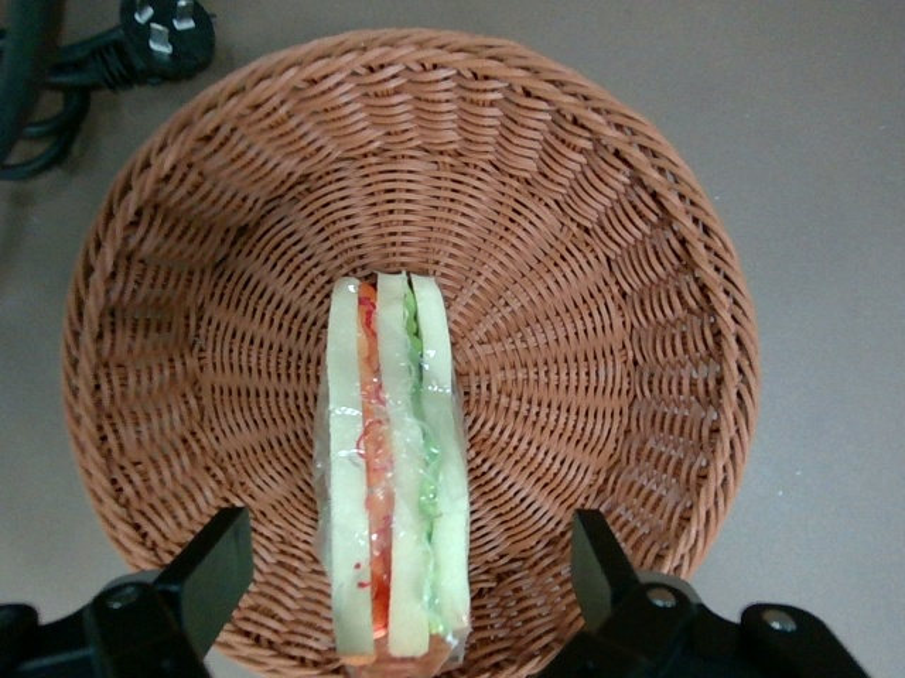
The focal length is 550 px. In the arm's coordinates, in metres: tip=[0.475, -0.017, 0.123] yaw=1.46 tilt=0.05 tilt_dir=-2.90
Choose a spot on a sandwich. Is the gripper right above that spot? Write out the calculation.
Sandwich: at (389, 482)
Going straight down, the gripper lands at: (422, 488)
Error right in the image ≈ -0.011 m
Error up in the image ≈ 0.002 m
Image right, in the arm's axes = (cos(yaw), sin(yaw)) = (cos(1.46), sin(1.46)) = (0.111, 0.994)
Image up, in the arm's axes = (-sin(yaw), cos(yaw)) = (-0.994, 0.111)
Move = error right × image right + error up × image up = -0.011 × (0.111, 0.994) + 0.002 × (-0.994, 0.111) = (-0.003, -0.011) m
Target = tip + move = (0.475, -0.017) + (-0.003, -0.011) = (0.472, -0.028) m
Length of the move = √((-0.003)² + (-0.011)²) = 0.011 m
Lined up (within 0.02 m)? 0.011 < 0.02, so yes
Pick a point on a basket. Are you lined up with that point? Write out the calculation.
Basket: at (594, 283)
Going straight down, the gripper lands at: (422, 488)
Error right in the image ≈ 0.078 m
Error up in the image ≈ 0.070 m
Image right, in the arm's axes = (cos(yaw), sin(yaw)) = (cos(1.46), sin(1.46)) = (0.111, 0.994)
Image up, in the arm's axes = (-sin(yaw), cos(yaw)) = (-0.994, 0.111)
Move = error right × image right + error up × image up = 0.078 × (0.111, 0.994) + 0.070 × (-0.994, 0.111) = (-0.061, 0.085) m
Target = tip + move = (0.475, -0.017) + (-0.061, 0.085) = (0.414, 0.068) m
Length of the move = √((-0.061)² + 0.085²) = 0.105 m
Lined up (within 0.02 m)? 0.105 ≥ 0.02, so no
